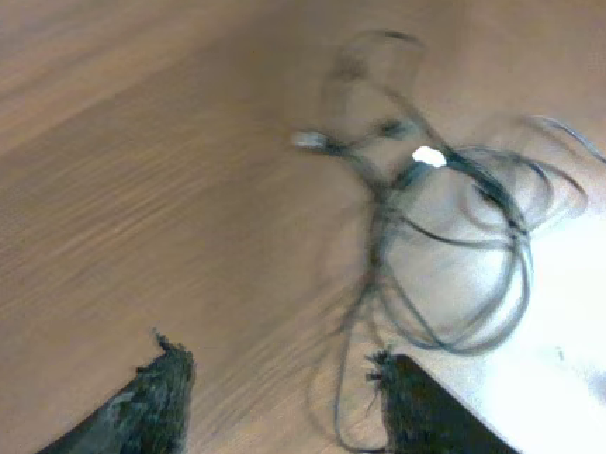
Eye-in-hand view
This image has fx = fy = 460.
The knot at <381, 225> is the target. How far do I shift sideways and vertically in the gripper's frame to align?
Go 7.4 cm to the right and 11.2 cm down.
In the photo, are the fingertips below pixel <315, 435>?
No.
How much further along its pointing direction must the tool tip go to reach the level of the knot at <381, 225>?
Roughly 28.3 cm ahead of the tips.
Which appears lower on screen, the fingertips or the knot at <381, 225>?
In the picture, the fingertips appear lower than the knot at <381, 225>.
